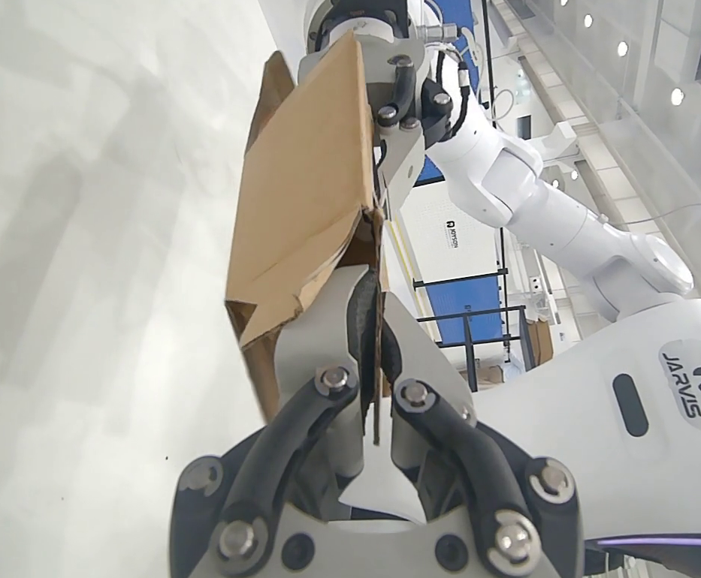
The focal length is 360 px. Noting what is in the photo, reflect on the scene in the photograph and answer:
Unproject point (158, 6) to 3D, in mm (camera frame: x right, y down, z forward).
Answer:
(-181, -266, 342)

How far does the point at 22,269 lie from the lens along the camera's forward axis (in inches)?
8.32

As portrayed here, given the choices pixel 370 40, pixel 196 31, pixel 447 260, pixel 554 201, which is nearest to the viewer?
pixel 370 40

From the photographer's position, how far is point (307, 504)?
0.253ft

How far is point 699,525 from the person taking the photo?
0.278 metres

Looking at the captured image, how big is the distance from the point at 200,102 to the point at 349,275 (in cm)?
36.5

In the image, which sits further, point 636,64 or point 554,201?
point 636,64

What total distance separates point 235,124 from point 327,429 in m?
0.452

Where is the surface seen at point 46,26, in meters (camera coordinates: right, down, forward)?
(-0.203, -0.175, 0.238)

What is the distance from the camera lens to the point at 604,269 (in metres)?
0.521

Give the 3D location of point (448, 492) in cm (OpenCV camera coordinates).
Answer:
(2.1, 4.4, 7.4)

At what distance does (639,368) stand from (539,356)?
1584 millimetres

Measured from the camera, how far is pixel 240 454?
81 millimetres

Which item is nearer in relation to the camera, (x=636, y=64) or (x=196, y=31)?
(x=196, y=31)

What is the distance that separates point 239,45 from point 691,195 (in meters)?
5.421

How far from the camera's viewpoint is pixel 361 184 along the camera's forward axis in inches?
4.01

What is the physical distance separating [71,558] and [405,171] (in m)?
0.287

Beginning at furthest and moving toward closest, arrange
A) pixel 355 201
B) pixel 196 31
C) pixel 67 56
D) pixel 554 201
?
pixel 554 201 → pixel 196 31 → pixel 67 56 → pixel 355 201

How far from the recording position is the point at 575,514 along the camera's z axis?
0.204 feet

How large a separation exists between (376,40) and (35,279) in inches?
9.37

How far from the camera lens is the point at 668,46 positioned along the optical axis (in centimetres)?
370.1

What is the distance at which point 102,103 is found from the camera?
0.276m

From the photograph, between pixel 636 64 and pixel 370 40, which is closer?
pixel 370 40
